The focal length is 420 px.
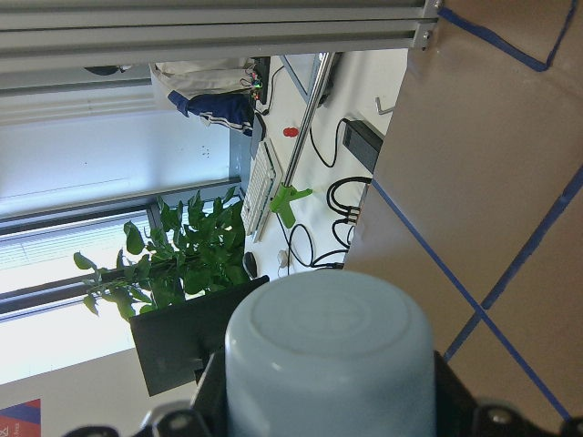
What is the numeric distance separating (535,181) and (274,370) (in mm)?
362

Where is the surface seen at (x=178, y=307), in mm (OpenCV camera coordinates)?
(-248, 192, 917)

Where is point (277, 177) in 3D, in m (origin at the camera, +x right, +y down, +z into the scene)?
(-0.044, -0.111, 1.158)

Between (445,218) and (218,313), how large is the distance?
65.2 cm

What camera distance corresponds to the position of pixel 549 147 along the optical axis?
14.19 inches

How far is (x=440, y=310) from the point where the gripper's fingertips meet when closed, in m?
0.42

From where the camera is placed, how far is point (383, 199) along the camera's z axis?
1.975 ft

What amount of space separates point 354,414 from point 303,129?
753 millimetres

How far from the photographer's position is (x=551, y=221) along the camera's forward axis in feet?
1.22

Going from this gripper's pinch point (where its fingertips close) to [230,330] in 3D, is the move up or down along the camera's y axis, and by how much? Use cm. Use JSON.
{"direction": "up", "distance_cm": 2.7}

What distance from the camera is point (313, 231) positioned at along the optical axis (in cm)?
103.2

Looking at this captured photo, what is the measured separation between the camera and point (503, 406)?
110mm

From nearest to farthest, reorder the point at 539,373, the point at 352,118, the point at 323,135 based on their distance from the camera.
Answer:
the point at 539,373
the point at 352,118
the point at 323,135

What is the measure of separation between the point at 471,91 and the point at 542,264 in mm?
181

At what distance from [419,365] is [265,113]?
3.665 feet

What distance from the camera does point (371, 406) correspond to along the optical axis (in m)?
0.10

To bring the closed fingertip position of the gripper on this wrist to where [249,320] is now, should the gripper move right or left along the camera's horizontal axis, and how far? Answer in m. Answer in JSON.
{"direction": "left", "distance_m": 0.024}

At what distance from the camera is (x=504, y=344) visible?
1.480 feet

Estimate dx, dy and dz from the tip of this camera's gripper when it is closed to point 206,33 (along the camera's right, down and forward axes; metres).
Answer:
(-0.084, -0.213, 0.193)

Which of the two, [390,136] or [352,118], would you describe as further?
[352,118]

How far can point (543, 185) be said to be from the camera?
0.37 metres

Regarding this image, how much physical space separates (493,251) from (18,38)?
0.46 metres

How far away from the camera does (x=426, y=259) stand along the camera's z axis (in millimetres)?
543

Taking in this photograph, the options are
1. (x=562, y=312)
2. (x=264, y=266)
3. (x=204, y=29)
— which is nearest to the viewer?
(x=204, y=29)

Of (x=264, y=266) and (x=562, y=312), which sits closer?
(x=562, y=312)

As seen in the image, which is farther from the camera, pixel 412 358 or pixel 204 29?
pixel 204 29

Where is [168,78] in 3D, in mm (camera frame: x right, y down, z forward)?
(-407, -454, 1375)
